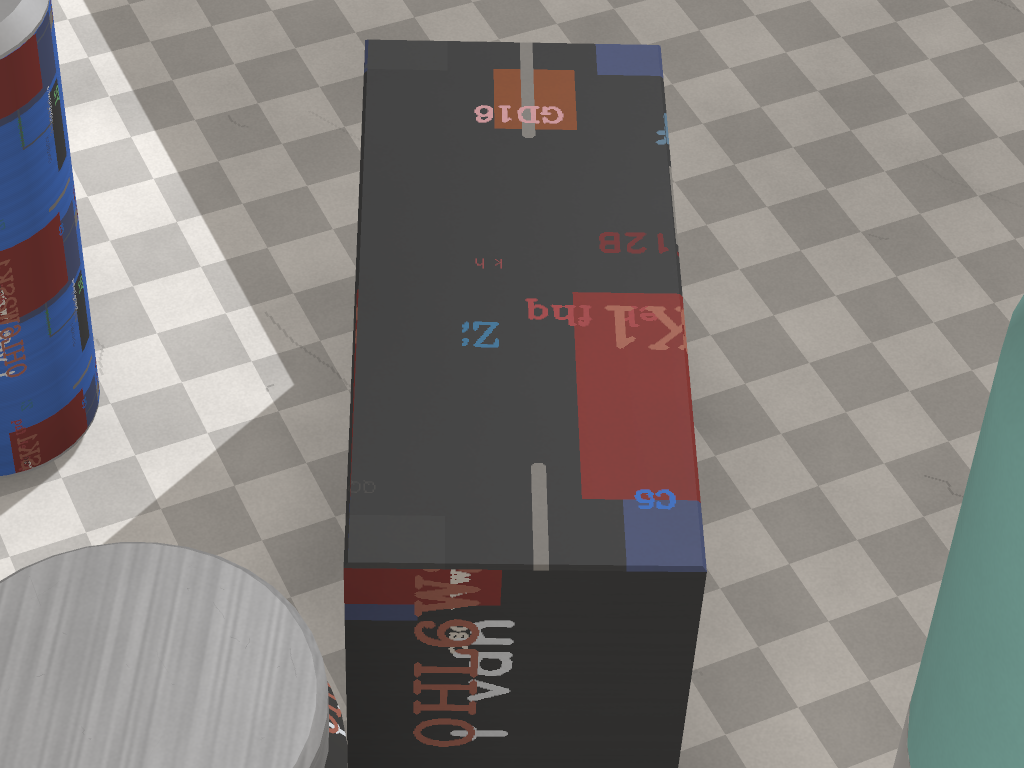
How far into the scene is the box at [519, 415], counting from the camera? Roughly is fine.
50 cm
How far into the scene is pixel [593, 512], counting from the camera? Roughly is fine.
48 cm
How far into the scene is pixel [787, 740], counting from the camera? Roughly is fine.
56 cm
How far into the scene is pixel [428, 601], counting from the camera? Roughly is fine.
48 cm
How far into the scene is pixel [270, 35], counting from the camera? Roughly is fine.
73 cm
